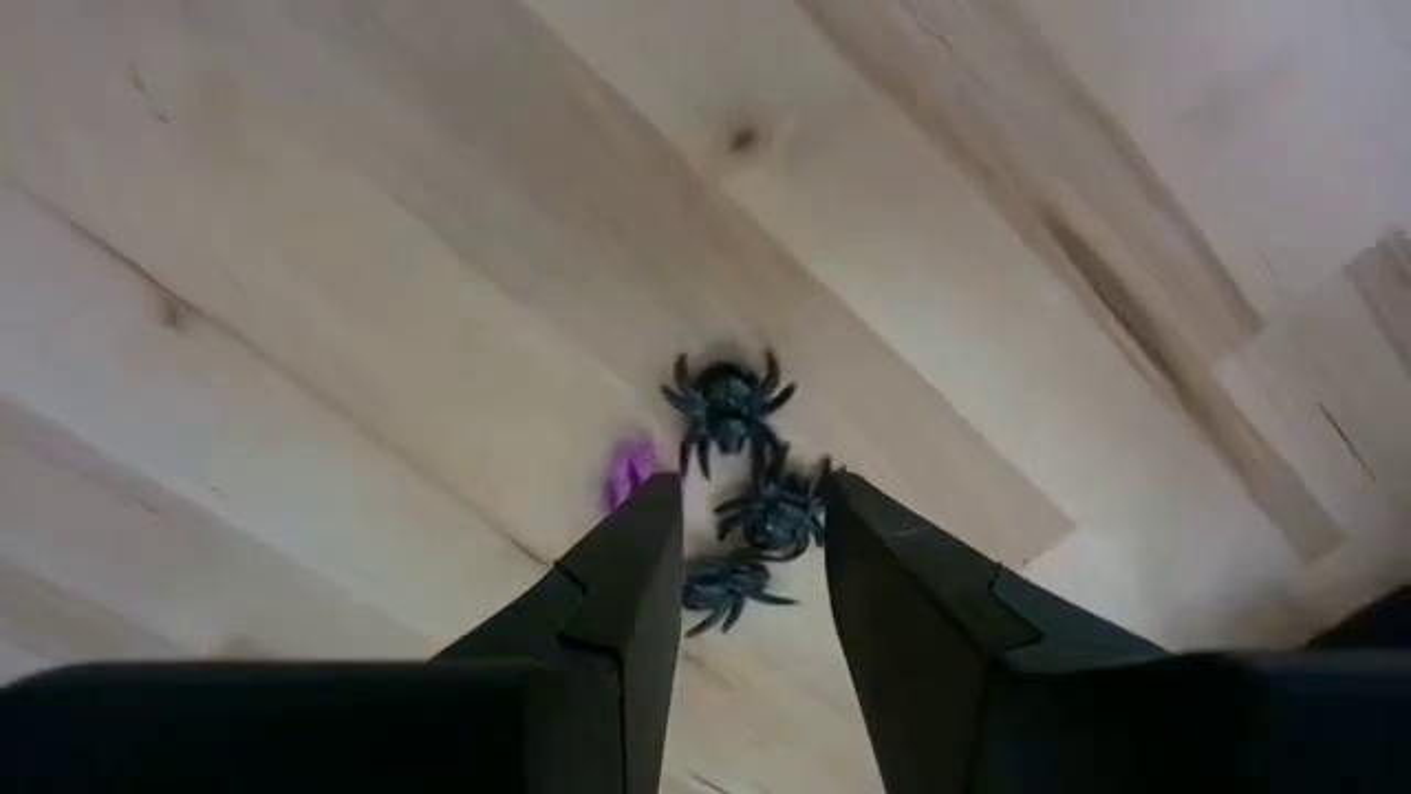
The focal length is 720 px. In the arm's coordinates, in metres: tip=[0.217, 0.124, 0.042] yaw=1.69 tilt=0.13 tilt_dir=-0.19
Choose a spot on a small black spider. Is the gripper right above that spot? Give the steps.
Small black spider: pixel (777, 510)
Spot straight below the gripper: (760, 371)
Offset right in the image: about 0.005 m
Offset up in the image: about -0.033 m
Image right, in the arm's axes = (cos(yaw), sin(yaw)) = (cos(1.69), sin(1.69)) = (-0.119, 0.993)
Image up, in the arm's axes = (-sin(yaw), cos(yaw)) = (-0.993, -0.119)
Move = offset right * image right + offset up * image up = 0.005 * (-0.119, 0.993) + (-0.033) * (-0.993, -0.119) = (0.032, 0.009) m
Goal = tip + move = (0.217, 0.124) + (0.032, 0.009) = (0.249, 0.133) m
Length of the move = sqrt(0.032^2 + 0.009^2) = 0.033 m
Lined up (within 0.02 m)? 0.033 >= 0.02, so no
